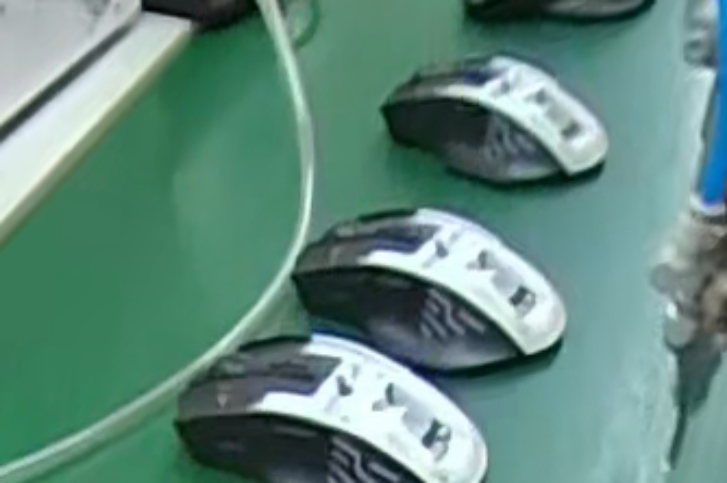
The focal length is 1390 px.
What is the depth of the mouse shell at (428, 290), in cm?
59.3
